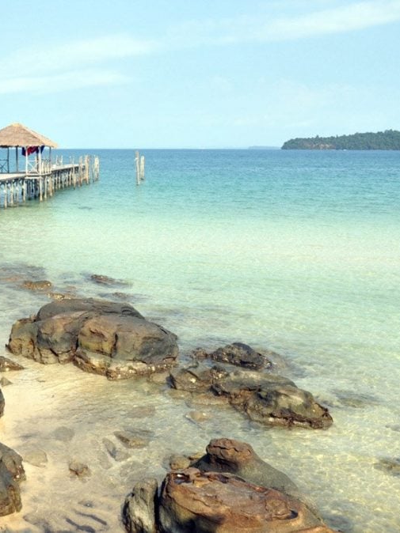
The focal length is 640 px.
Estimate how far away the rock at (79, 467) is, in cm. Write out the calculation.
Opposite edges: (67, 466), (90, 472)
True size ≈ 27.6 cm
Apparent size = √((90 - 67)² + (472 - 466)²) = 24 px
Depth = focal length · true size / apparent size = 640 · 27.6 / 24 = 736.0 cm
